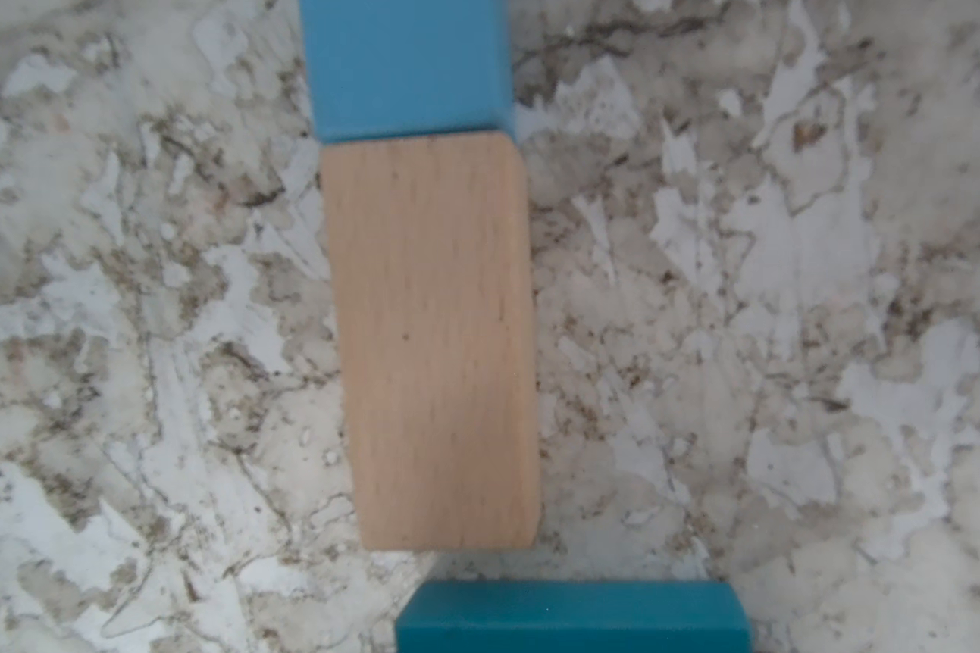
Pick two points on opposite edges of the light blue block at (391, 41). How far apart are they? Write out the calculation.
Real size ~ 3.0 cm
Edges: (304, 46), (508, 36)
Size in pixels = sqrt((508 - 304)**2 + (46 - 36)**2) = 204 px
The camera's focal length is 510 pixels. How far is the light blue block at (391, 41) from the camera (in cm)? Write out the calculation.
Depth = focal length * real size / size in pixels = 510 * 3.0 / 204 = 7.5 cm
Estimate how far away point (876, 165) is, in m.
0.083
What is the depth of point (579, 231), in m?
0.087
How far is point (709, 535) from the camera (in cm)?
9.4
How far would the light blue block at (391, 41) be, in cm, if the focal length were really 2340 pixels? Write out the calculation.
Depth = focal length * real size / size in pixels = 2340 * 3.0 / 204 = 34.4 cm
